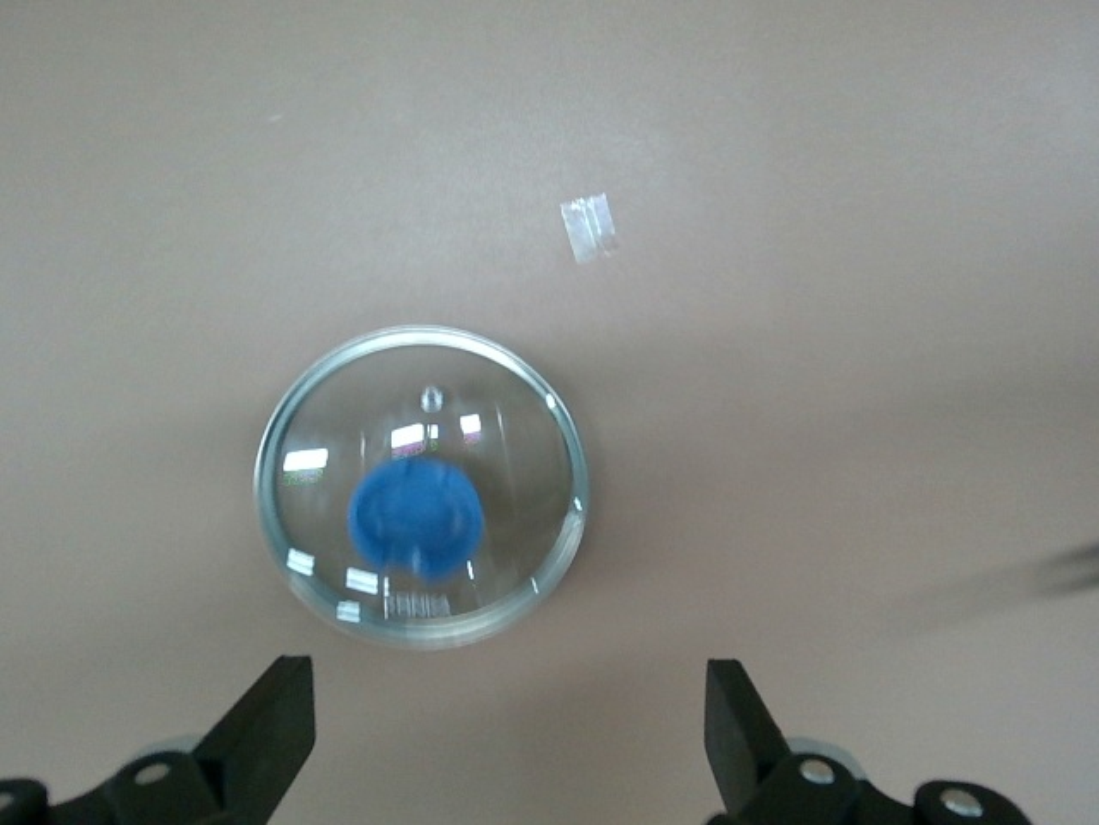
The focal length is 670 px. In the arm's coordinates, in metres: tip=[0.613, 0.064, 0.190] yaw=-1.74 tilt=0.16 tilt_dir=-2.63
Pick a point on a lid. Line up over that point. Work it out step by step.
Lid: pixel (421, 471)
Spot straight below the gripper: (498, 459)
Gap right in the picture ≈ -0.036 m
Gap up in the picture ≈ 0.009 m
Picture right, in the arm's axes = (cos(yaw), sin(yaw)) = (cos(-1.74), sin(-1.74)) = (-0.168, -0.986)
Picture up, in the arm's axes = (-sin(yaw), cos(yaw)) = (0.986, -0.168)
Move = gap right × picture right + gap up × picture up = -0.036 × (-0.168, -0.986) + 0.009 × (0.986, -0.168) = (0.015, 0.034) m
Target = tip + move = (0.613, 0.064) + (0.015, 0.034) = (0.628, 0.098) m
Length of the move = √(0.015² + 0.034²) = 0.037 m
Already lined up (within 0.02 m)? 0.037 ≥ 0.02, so no
